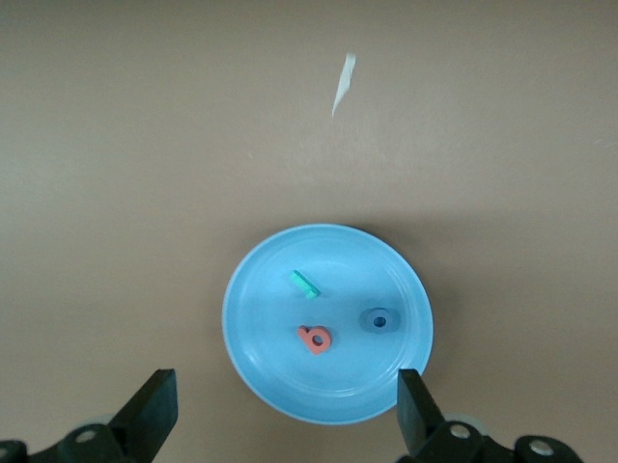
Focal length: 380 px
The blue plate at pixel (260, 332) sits 37 centimetres from the camera.
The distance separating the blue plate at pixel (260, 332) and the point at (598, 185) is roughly 33 centimetres.
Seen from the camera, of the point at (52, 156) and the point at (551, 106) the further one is the point at (52, 156).
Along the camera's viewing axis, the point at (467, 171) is 33 centimetres out.
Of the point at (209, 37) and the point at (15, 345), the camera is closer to the point at (209, 37).
